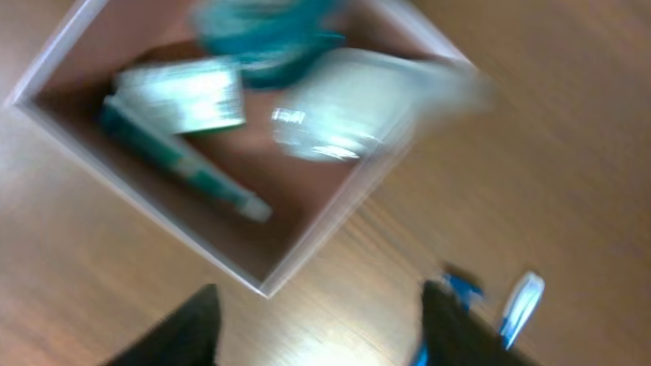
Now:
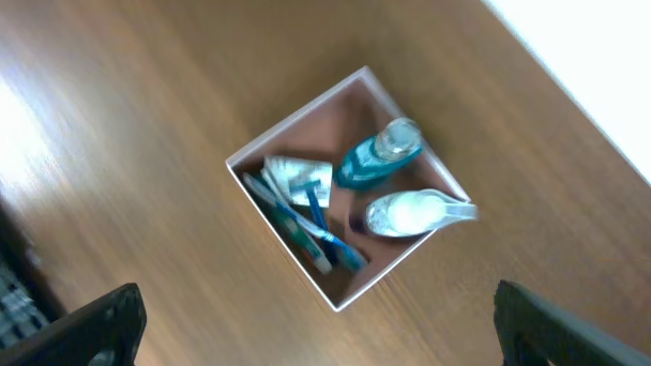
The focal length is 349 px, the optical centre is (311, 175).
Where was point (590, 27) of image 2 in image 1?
out of view
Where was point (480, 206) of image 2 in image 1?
[485, 64]
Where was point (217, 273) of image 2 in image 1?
[115, 256]
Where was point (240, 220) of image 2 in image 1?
hidden
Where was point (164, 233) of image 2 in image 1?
[23, 221]
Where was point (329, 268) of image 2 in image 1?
[267, 210]
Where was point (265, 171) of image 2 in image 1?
[114, 98]
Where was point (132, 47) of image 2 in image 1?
out of view
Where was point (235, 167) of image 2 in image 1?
[43, 101]
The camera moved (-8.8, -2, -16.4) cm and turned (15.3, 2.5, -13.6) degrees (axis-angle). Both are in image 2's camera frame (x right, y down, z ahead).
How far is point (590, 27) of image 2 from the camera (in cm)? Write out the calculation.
Match in image 1: out of view, so can't triangulate
Depth by eye ≈ 44.9 cm
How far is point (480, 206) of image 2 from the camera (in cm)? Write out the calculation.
Match in image 1: (485, 64)
Lens distortion: small
Without the rotation = (485, 64) rotated by (-15.3, -2.5, 13.6) degrees = (471, 200)
Shift in x = 471 - 480 = -9 px, too small to triangulate
Depth by eye ≈ 47.8 cm
